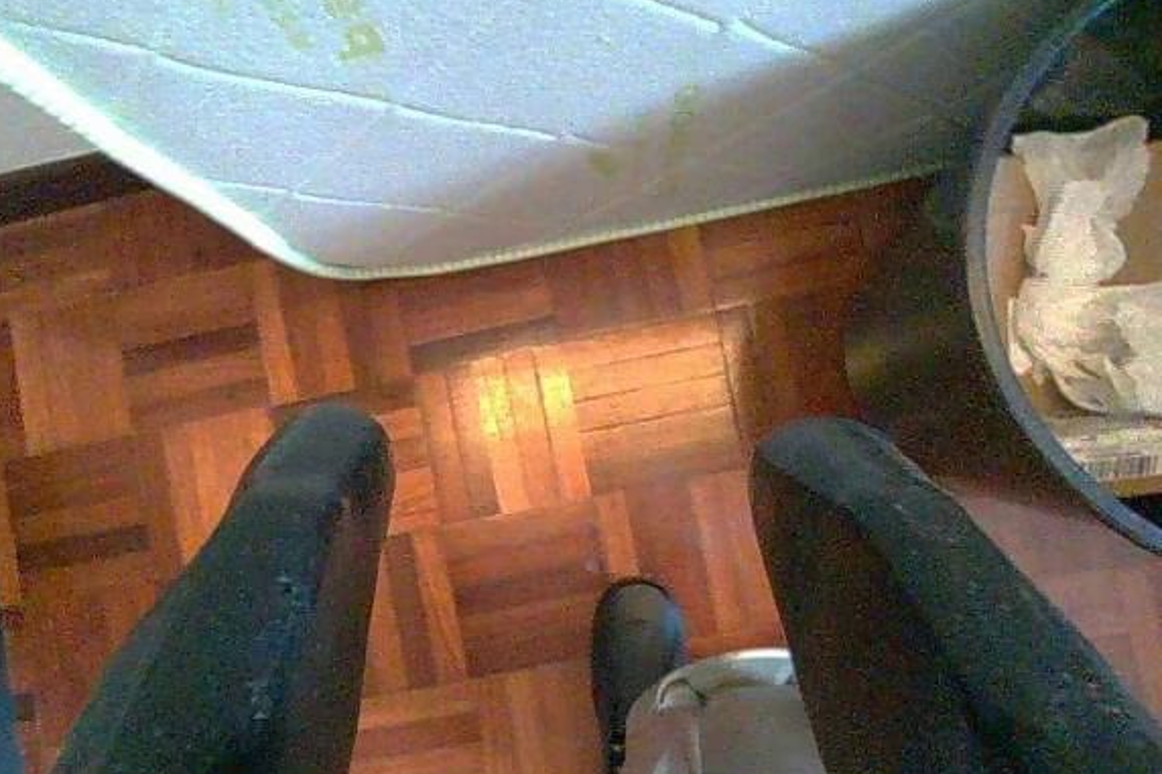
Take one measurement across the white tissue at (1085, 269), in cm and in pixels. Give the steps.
Actual span ≈ 15.4 cm
Opposite edges: (1085, 135), (1085, 409)
Span in the image = 409 - 135 = 274 px
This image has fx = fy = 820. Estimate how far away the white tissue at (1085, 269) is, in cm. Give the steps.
Distance = focal length · actual span / span in the image = 820 · 15.4 / 274 = 46.1 cm
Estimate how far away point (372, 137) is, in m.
0.37
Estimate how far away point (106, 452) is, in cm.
70.7
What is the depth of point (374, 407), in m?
0.68
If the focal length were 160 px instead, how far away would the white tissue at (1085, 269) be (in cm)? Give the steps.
Distance = focal length · actual span / span in the image = 160 · 15.4 / 274 = 9.0 cm
